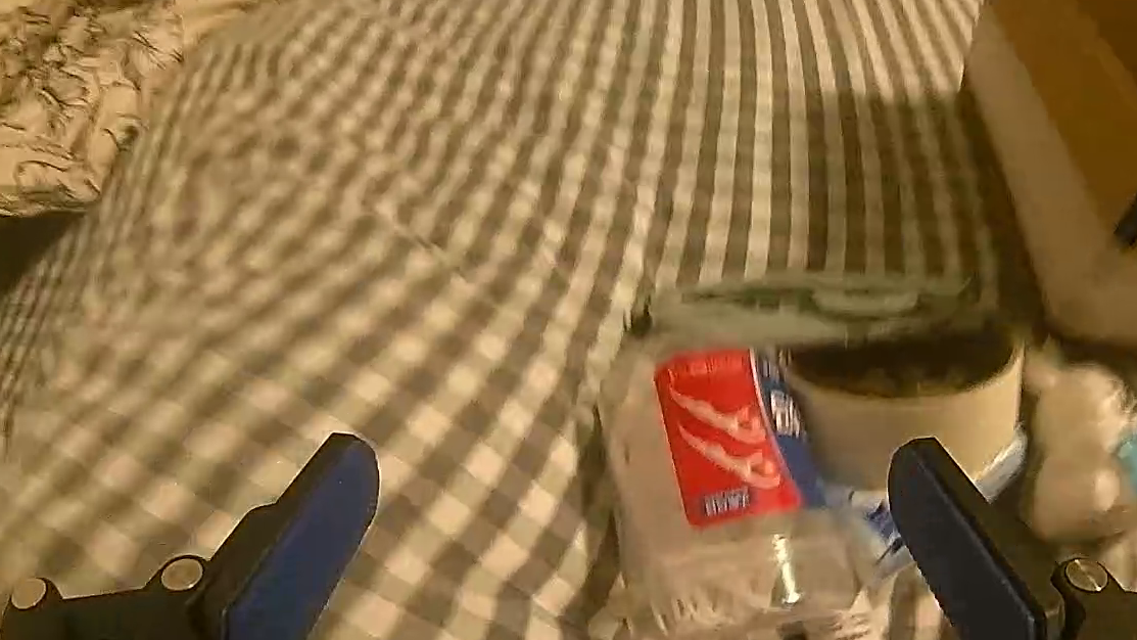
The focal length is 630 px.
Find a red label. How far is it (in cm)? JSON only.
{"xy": [732, 474], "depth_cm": 15.2}
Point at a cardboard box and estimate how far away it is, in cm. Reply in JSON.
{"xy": [1106, 54], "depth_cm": 16.8}
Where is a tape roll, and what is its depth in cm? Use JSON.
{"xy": [948, 386], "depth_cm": 17.0}
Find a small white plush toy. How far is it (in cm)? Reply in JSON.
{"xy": [1090, 447], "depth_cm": 15.7}
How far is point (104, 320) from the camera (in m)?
0.161
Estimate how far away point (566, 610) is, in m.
0.149
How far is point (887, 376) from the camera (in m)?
0.188
